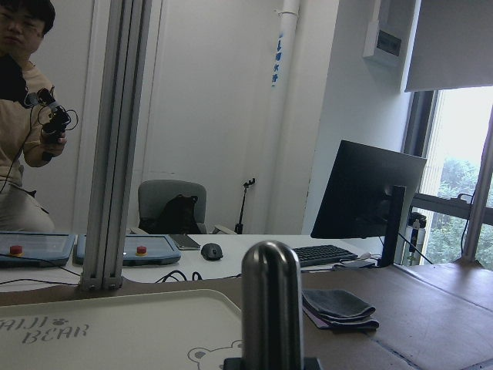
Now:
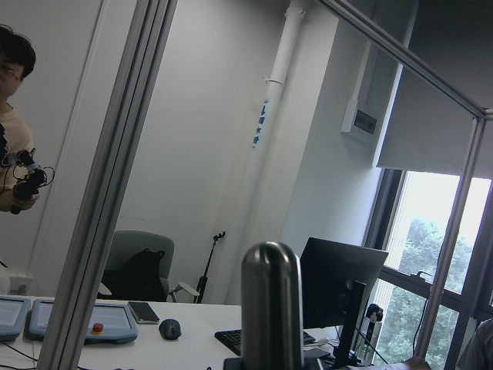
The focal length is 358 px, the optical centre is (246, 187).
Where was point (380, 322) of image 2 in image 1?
[423, 229]
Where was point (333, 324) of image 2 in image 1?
[374, 235]
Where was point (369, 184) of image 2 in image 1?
[398, 111]
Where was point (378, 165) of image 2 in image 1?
[407, 89]
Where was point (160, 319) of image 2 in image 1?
[201, 245]
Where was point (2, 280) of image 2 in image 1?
[46, 221]
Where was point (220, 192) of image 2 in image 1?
[245, 139]
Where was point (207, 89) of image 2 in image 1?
[219, 31]
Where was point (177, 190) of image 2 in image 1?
[202, 141]
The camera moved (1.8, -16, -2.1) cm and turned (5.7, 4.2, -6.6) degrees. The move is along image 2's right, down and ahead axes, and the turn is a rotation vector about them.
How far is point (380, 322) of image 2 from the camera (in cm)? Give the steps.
Match in image 1: (423, 229)
Lens distortion: small
With the camera's turn undone = (423, 229) rotated by (-5.7, -4.2, 6.6) degrees = (387, 282)
Shift in y = 282 - 322 = -40 px
Pixels from centre = 282 - 187 = 95 px
Depth = (focal length * move down - pixels from centre * move ahead) / shift = (358 * (-16) - 95 * (-2.1)) / (-40) = (-5728 - (-199.5)) / (-40) = -5528.5 / (-40) = 138.2 cm
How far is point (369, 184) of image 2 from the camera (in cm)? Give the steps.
Match in image 1: (398, 111)
Lens distortion: small
With the camera's turn undone = (398, 111) rotated by (-5.7, -4.2, 6.6) degrees = (371, 165)
Shift in y = 165 - 184 = -19 px
Pixels from centre = 165 - 187 = -22 px
Depth = (focal length * move down - pixels from centre * move ahead) / shift = (358 * (-16) - (-22) * (-2.1)) / (-19) = (-5728 - 46.2) / (-19) = -5774.2 / (-19) = 303.9 cm
